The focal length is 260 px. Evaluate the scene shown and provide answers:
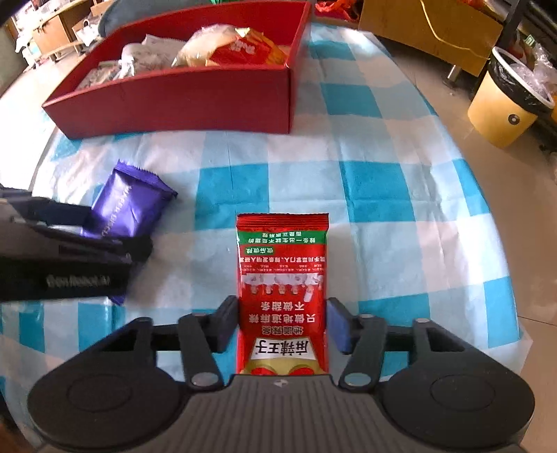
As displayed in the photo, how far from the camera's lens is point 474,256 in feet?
0.553

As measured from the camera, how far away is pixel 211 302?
166 mm

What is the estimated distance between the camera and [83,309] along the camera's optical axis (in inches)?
6.46

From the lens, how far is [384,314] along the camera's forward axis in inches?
6.38

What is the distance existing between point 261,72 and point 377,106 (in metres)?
0.136

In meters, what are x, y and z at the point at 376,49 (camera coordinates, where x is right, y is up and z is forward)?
(0.128, 0.257, 0.258)

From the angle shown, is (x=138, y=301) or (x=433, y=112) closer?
(x=138, y=301)

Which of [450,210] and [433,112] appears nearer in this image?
[450,210]

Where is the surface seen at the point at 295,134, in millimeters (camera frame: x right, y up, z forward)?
(13, 92, 210)

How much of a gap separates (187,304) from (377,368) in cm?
13.8

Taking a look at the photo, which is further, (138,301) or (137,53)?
(137,53)

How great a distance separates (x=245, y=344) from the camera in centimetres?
13.6

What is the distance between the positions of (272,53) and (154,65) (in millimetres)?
127

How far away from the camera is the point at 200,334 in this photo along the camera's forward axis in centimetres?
8.0

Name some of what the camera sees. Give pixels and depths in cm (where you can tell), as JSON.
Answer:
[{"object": "box", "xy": [209, 101], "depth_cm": 18.1}, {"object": "yellow bin", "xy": [505, 112]}]

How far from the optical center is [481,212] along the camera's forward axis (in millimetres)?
172

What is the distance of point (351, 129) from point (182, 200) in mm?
158

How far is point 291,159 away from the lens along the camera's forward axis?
201 mm
